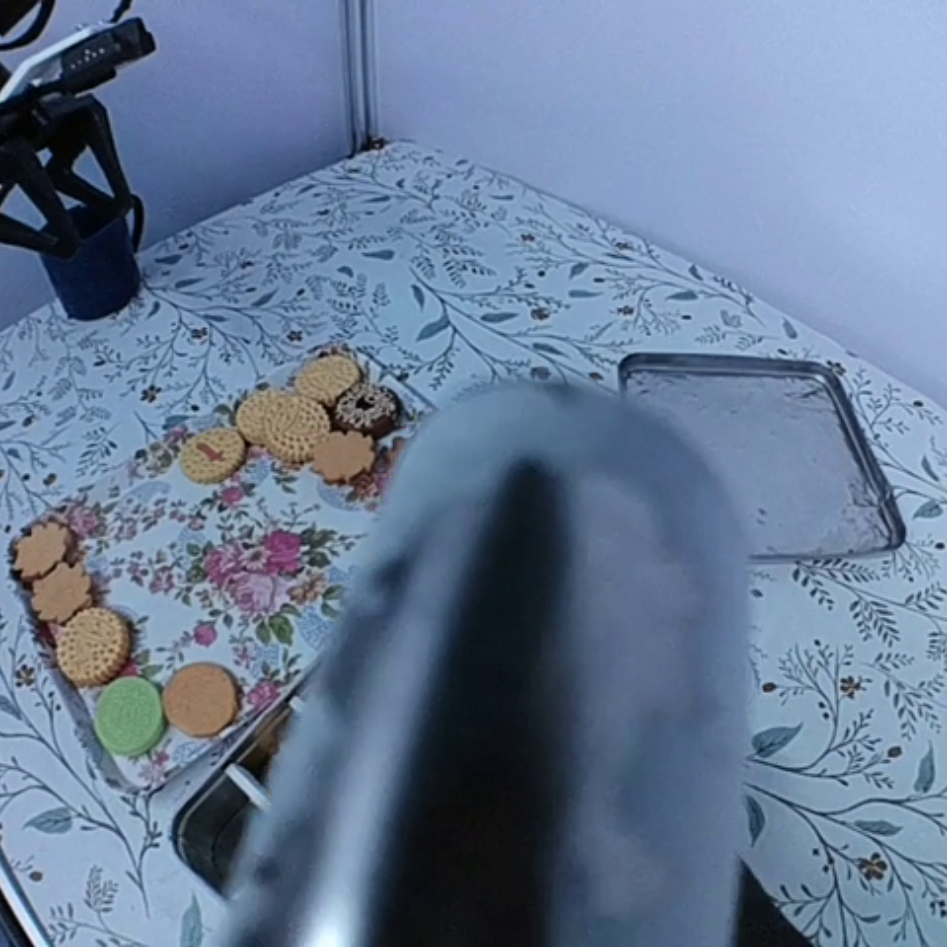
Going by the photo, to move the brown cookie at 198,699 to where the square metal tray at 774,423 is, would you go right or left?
Right

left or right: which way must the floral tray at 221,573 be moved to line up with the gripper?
Right

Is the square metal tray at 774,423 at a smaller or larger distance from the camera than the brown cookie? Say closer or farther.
Farther

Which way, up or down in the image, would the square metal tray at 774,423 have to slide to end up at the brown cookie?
Down

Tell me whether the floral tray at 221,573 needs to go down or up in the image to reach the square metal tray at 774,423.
Up

